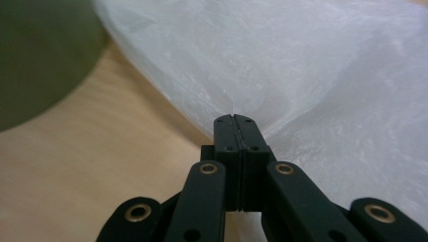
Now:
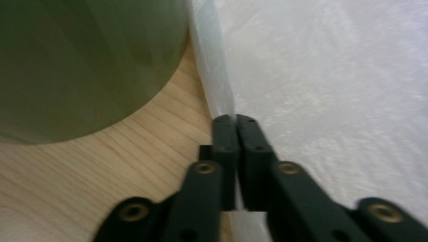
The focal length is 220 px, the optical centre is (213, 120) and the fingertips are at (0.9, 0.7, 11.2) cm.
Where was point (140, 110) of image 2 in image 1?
[66, 102]
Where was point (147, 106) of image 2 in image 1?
[73, 99]
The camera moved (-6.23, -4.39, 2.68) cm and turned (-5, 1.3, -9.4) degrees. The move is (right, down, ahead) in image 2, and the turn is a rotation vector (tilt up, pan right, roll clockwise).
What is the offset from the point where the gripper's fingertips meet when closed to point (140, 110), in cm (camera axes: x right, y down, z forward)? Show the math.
In image 1: (66, 102)
Lens distortion: small
With the camera's turn undone = (66, 102) rotated by (5, -1.3, 9.4) degrees = (63, 57)
Disparity in x = 63 − 140 = -77 px
Pixels from centre = 63 − 213 = -150 px
Depth = (focal length × move right − pixels from centre × move ahead) ÷ disparity = (220 × (-6.23) − (-150) × 2.68) ÷ (-77) = (-1370.6 − (-402)) ÷ (-77) = -968.6 ÷ (-77) = 12.6 cm
Right of the camera = (x − centre x) × depth ÷ focal length = (140 − 213) × 12.6 ÷ 220 = -4.2 cm
Down from the camera = (y − centre y) × depth ÷ focal length = (110 − 120) × 12.6 ÷ 220 = -0.6 cm
From the fingertips = (right, down, depth) − fingertips = (-4.2, -0.6, 12.6) − (0.9, 0.7, 11.2) = (-5.1, -1.3, 1.4) cm
Would the fingertips close on that exact spot? no
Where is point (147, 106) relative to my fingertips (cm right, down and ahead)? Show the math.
In image 1: (73, 99)
Lens distortion: small
With the camera's turn undone = (73, 99) rotated by (5, -1.3, 9.4) degrees = (71, 55)
Disparity in x = 71 − 147 = -76 px
Pixels from centre = 71 − 213 = -142 px
Depth = (focal length × move right − pixels from centre × move ahead) ÷ disparity = (220 × (-6.23) − (-142) × 2.68) ÷ (-76) = (-1370.6 − (-380.56)) ÷ (-76) = -990.04 ÷ (-76) = 13.0 cm
Right of the camera = (x − centre x) × depth ÷ focal length = (147 − 213) × 13.0 ÷ 220 = -3.9 cm
Down from the camera = (y − centre y) × depth ÷ focal length = (106 − 120) × 13.0 ÷ 220 = -0.8 cm
From the fingertips = (right, down, depth) − fingertips = (-3.9, -0.8, 13.0) − (0.9, 0.7, 11.2) = (-4.8, -1.5, 1.8) cm
Would the fingertips close on that exact spot? no
